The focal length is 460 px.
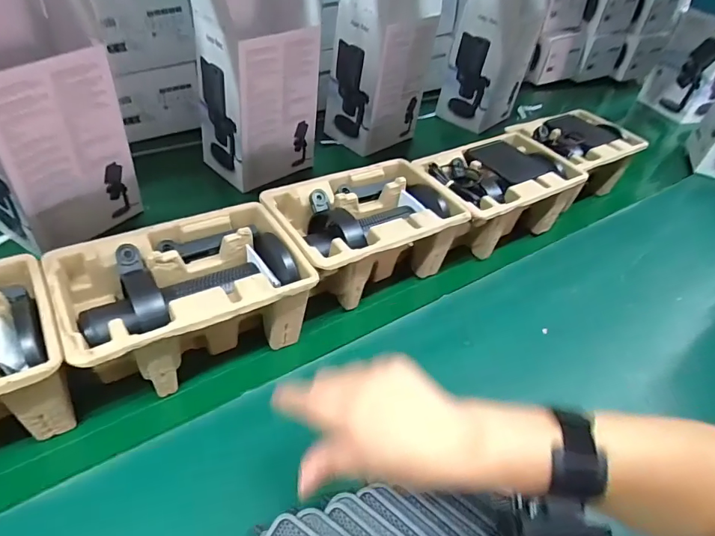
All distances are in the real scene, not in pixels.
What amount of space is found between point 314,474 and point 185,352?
0.778 ft

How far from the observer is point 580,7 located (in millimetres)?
1306

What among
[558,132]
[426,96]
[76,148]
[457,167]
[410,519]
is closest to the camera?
[410,519]

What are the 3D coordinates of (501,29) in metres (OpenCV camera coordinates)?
(0.280, -0.467, 0.909)

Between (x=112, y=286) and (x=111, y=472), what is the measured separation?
0.175m

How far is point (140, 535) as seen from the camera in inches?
14.92

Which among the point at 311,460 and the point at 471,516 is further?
the point at 471,516

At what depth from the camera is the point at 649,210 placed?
87.1 cm

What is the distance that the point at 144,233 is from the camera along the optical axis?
46.4 centimetres

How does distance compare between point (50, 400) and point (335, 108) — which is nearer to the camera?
point (50, 400)

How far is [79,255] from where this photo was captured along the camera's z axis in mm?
436

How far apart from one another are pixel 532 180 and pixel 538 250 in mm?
107

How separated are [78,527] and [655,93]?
165.4 cm

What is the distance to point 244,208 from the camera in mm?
529

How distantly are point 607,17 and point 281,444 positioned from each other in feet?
4.863

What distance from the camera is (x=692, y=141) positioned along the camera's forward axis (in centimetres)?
114.1

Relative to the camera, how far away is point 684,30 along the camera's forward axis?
4.110 feet

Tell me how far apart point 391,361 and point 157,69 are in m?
0.656

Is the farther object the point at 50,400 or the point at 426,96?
the point at 426,96

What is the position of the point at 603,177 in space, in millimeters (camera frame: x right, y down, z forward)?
(458, -168, 874)

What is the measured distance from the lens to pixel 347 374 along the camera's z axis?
0.354 metres

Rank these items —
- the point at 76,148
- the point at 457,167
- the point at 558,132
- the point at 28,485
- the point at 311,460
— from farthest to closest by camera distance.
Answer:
1. the point at 558,132
2. the point at 457,167
3. the point at 76,148
4. the point at 28,485
5. the point at 311,460

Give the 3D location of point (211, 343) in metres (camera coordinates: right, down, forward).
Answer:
(-0.156, 0.081, 0.483)
